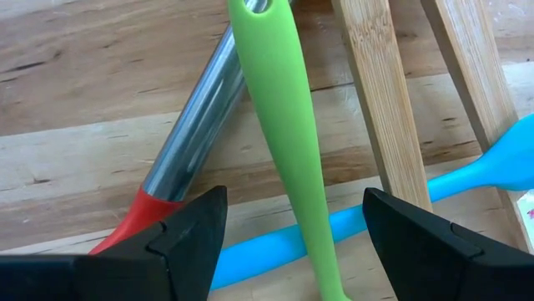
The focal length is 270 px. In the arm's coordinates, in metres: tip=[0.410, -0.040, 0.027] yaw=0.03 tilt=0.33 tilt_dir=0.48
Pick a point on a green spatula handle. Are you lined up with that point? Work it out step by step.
Green spatula handle: at (284, 133)
Going straight down, the gripper lands at: (293, 200)
Offset right in the image ≈ -0.013 m
Offset up in the image ≈ 0.031 m
Image right, in the arm's axes = (cos(yaw), sin(yaw)) = (cos(0.03), sin(0.03)) = (1.000, 0.030)
Image up, in the arm's axes = (-sin(yaw), cos(yaw)) = (-0.030, 1.000)
Move = offset right · image right + offset up · image up = -0.013 · (1.000, 0.030) + 0.031 · (-0.030, 1.000) = (-0.014, 0.031) m
Target = tip + move = (0.410, -0.040) + (-0.014, 0.031) = (0.396, -0.009) m
Length of the move = √((-0.014)² + 0.031²) = 0.034 m
Lined up (within 0.02 m)? 0.034 ≥ 0.02, so no
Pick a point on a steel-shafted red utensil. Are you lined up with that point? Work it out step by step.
Steel-shafted red utensil: at (188, 133)
Going straight down, the gripper lands at: (293, 200)
Offset right in the image ≈ -0.039 m
Offset up in the image ≈ 0.029 m
Image right, in the arm's axes = (cos(yaw), sin(yaw)) = (cos(0.03), sin(0.03)) = (1.000, 0.030)
Image up, in the arm's axes = (-sin(yaw), cos(yaw)) = (-0.030, 1.000)
Move = offset right · image right + offset up · image up = -0.039 · (1.000, 0.030) + 0.029 · (-0.030, 1.000) = (-0.040, 0.028) m
Target = tip + move = (0.410, -0.040) + (-0.040, 0.028) = (0.370, -0.012) m
Length of the move = √((-0.040)² + 0.028²) = 0.049 m
Lined up (within 0.02 m)? 0.049 ≥ 0.02, so no
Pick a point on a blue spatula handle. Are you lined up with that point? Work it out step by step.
Blue spatula handle: at (267, 250)
Going straight down, the gripper lands at: (293, 200)
Offset right in the image ≈ -0.010 m
Offset up in the image ≈ -0.022 m
Image right, in the arm's axes = (cos(yaw), sin(yaw)) = (cos(0.03), sin(0.03)) = (1.000, 0.030)
Image up, in the arm's axes = (-sin(yaw), cos(yaw)) = (-0.030, 1.000)
Move = offset right · image right + offset up · image up = -0.010 · (1.000, 0.030) + (-0.022) · (-0.030, 1.000) = (-0.009, -0.022) m
Target = tip + move = (0.410, -0.040) + (-0.009, -0.022) = (0.401, -0.062) m
Length of the move = √((-0.009)² + (-0.022)²) = 0.024 m
Lined up (within 0.02 m)? 0.024 ≥ 0.02, so no
